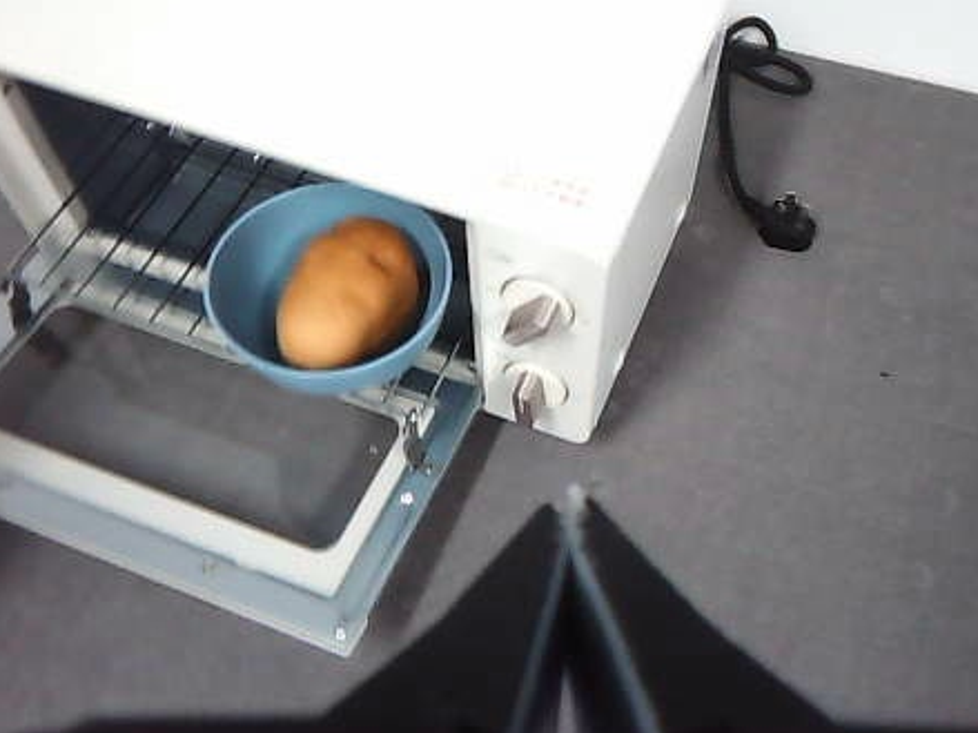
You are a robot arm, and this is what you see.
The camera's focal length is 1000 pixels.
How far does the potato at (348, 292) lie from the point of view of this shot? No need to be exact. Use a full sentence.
In this image, the depth of the potato at (348, 292) is roughly 48 cm.
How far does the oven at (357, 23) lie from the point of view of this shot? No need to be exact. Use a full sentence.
In this image, the depth of the oven at (357, 23) is roughly 50 cm.
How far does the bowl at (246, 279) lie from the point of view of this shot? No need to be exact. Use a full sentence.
In this image, the depth of the bowl at (246, 279) is roughly 51 cm.
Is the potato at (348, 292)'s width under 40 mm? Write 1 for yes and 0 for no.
0
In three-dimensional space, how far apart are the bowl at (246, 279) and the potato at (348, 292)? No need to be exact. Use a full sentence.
From the bowl at (246, 279) to the potato at (348, 292) it is 7 cm.
